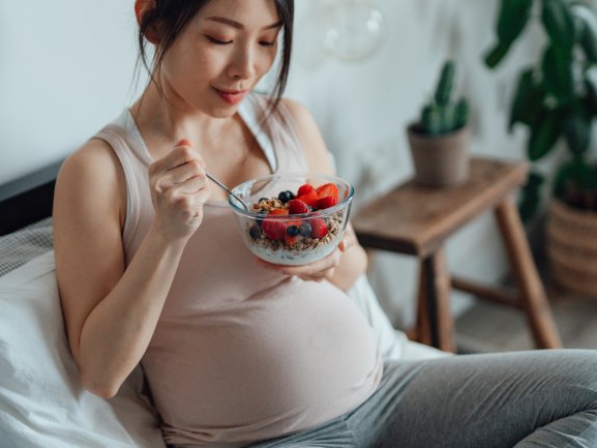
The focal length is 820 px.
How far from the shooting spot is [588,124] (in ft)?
8.09

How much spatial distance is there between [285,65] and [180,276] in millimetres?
374

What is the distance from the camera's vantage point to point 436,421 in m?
1.27

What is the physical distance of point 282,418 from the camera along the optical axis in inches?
48.1

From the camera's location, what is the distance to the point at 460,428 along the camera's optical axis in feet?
4.12

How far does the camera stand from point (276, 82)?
1352mm

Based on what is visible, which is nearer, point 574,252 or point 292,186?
point 292,186

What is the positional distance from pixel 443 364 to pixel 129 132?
637 mm

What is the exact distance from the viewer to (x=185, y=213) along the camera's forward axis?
3.41ft

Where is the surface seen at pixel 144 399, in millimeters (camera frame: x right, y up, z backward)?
(-251, -286, -1321)

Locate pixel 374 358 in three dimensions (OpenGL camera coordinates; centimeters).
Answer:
(12, -22, -135)

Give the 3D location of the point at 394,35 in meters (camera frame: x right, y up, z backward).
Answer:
(0.26, 0.51, -2.25)

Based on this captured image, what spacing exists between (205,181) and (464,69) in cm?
162

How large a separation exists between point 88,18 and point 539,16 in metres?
1.39

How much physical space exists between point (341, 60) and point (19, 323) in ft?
3.78

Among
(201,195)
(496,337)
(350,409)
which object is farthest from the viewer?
(496,337)

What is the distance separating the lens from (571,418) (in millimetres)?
1181

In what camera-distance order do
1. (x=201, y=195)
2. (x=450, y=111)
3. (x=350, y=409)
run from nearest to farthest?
(x=201, y=195)
(x=350, y=409)
(x=450, y=111)

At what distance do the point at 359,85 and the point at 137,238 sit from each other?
3.72 ft

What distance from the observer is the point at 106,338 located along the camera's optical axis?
112cm

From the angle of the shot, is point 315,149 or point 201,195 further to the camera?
point 315,149

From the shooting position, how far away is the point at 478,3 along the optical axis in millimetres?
2509

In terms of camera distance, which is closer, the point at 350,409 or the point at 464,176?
the point at 350,409
